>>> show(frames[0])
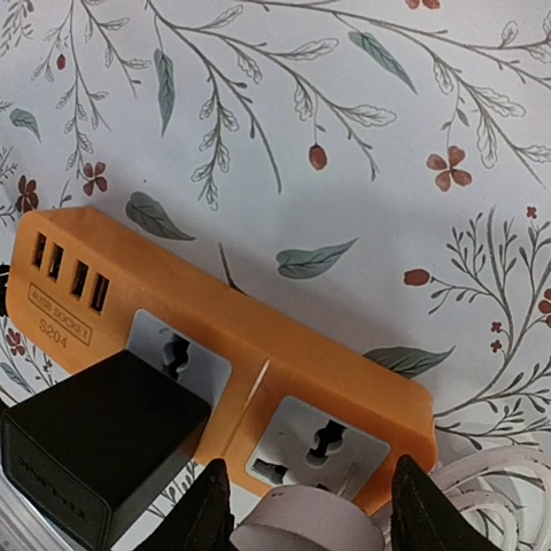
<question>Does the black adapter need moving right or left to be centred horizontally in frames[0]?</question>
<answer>Right.</answer>
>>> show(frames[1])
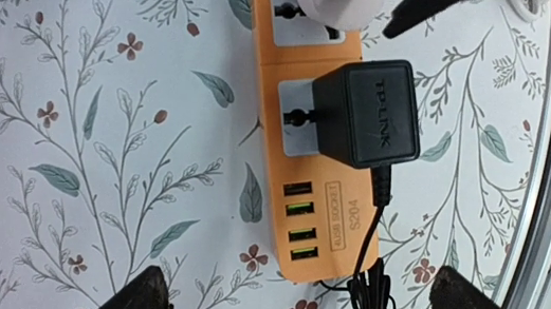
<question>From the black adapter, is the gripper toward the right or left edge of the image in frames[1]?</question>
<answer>Left.</answer>
